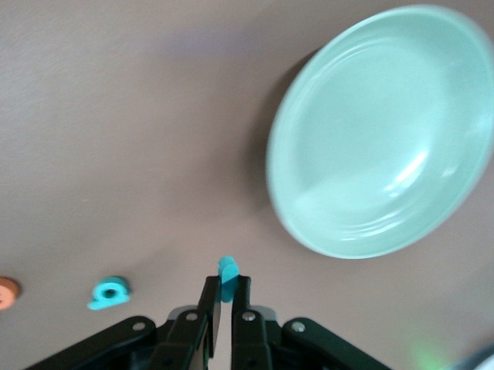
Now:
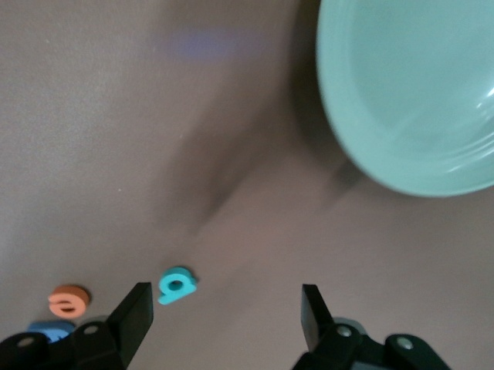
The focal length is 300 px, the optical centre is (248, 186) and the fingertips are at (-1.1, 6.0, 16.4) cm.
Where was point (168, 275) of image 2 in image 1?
[105, 283]
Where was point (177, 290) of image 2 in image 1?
[110, 298]
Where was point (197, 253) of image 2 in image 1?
[137, 266]
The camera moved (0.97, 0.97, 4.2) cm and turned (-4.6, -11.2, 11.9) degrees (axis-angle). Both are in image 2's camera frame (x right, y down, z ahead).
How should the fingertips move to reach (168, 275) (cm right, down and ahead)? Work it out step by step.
In image 1: (105, 283)
Lens distortion: small
Without the rotation = (105, 283) rotated by (4.6, 11.2, -11.9) degrees = (192, 271)
Shift in x = 192 - 168 = 24 px
Pixels from centre = 192 - 248 = -56 px
Depth = (focal length · move right - pixels from centre · move ahead) / shift = (300 · 0.97 - (-56) · 4.2) / 24 = (291 - (-235.2)) / 24 = 526.2 / 24 = 21.9 cm
Right of the camera = (x - centre x) · depth / focal length = (168 - 248) · 21.9 / 300 = -5.8 cm
Down from the camera = (y - centre y) · depth / focal length = (275 - 186) · 21.9 / 300 = 6.5 cm
Offset = (right, down, depth) - fingertips = (-5.8, 6.5, 21.9) - (-1.1, 6.0, 16.4) = (-4.7, 0.5, 5.5) cm
Would the fingertips close on that exact spot? no
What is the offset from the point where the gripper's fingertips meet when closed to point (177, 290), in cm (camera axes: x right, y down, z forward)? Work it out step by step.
In image 1: (110, 298)
Lens distortion: small
Without the rotation = (110, 298) rotated by (4.6, 11.2, -11.9) degrees = (199, 284)
Shift in x = 199 - 177 = 22 px
Pixels from centre = 199 - 248 = -49 px
Depth = (focal length · move right - pixels from centre · move ahead) / shift = (300 · 0.97 - (-49) · 4.2) / 22 = (291 - (-205.8)) / 22 = 496.8 / 22 = 22.6 cm
Right of the camera = (x - centre x) · depth / focal length = (177 - 248) · 22.6 / 300 = -5.3 cm
Down from the camera = (y - centre y) · depth / focal length = (290 - 186) · 22.6 / 300 = 7.8 cm
Offset = (right, down, depth) - fingertips = (-5.3, 7.8, 22.6) - (-1.1, 6.0, 16.4) = (-4.2, 1.8, 6.2) cm
Would the fingertips close on that exact spot? no
